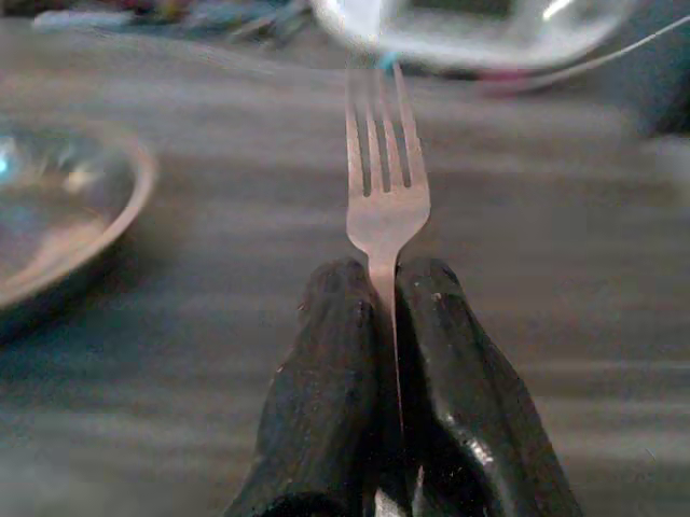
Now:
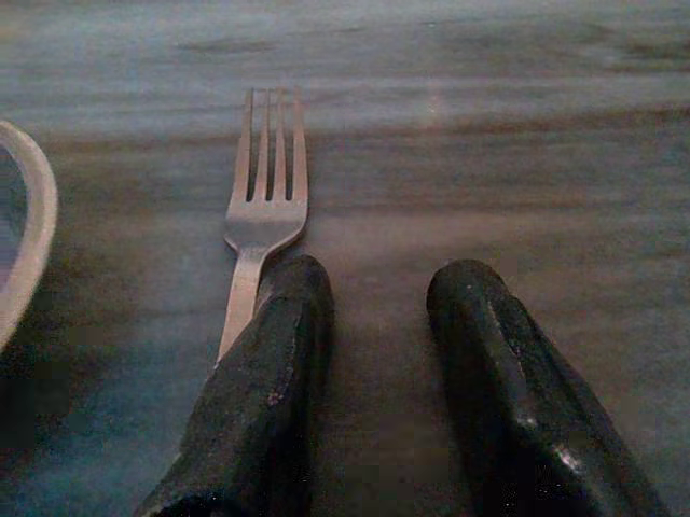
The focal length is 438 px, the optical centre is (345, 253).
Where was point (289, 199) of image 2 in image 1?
moved
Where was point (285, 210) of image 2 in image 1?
moved
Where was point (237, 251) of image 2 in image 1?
moved
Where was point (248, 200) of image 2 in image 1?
moved
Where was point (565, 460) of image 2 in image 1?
on the gripper
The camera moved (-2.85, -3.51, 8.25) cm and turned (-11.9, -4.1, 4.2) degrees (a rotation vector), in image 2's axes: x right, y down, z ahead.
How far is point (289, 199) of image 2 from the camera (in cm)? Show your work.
In image 1: it moved, so can't triangulate
Estimated depth ≈ 12.8 cm
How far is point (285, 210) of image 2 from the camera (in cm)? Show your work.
In image 1: it moved, so can't triangulate
Estimated depth ≈ 12.4 cm
